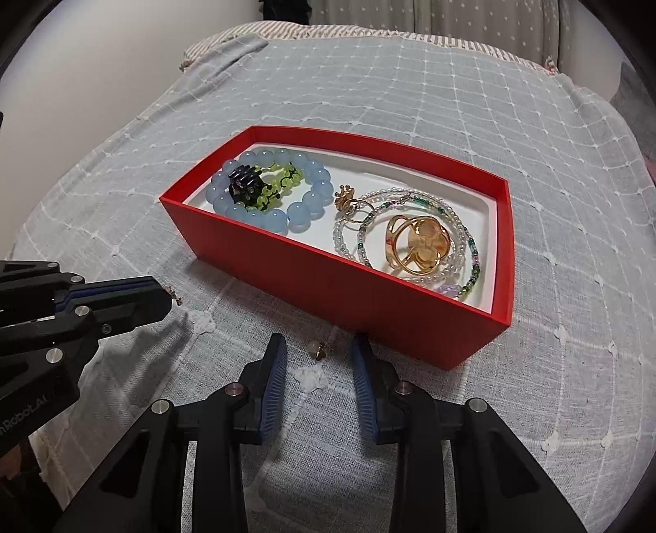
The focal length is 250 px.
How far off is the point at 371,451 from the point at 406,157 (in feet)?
0.57

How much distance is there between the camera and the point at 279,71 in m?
0.61

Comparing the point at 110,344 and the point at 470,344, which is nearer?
the point at 470,344

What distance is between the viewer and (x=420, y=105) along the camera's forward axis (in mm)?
371

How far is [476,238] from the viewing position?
0.407 ft

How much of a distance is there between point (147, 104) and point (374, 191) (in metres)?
1.11

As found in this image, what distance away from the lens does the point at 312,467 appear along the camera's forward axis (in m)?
0.10

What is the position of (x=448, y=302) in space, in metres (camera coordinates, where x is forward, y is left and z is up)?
(0.081, -0.045, -0.009)

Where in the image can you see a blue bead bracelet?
(303, 209)

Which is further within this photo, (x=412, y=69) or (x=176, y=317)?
(x=412, y=69)

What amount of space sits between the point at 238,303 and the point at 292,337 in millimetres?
44

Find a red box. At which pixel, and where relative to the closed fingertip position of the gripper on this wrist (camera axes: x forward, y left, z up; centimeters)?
(336,279), offset (-2.3, -0.6, 3.5)

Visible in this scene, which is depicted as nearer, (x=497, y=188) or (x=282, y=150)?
(x=497, y=188)

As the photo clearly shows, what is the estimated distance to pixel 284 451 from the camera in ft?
0.34

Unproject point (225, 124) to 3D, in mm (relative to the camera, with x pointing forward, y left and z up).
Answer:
(371, 173, 274)

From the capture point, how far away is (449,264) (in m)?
0.11

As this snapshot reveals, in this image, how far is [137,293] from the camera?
0.10 metres

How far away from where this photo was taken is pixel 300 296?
13.6cm

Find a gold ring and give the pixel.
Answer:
[417, 245]

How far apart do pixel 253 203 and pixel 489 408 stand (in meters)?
0.16
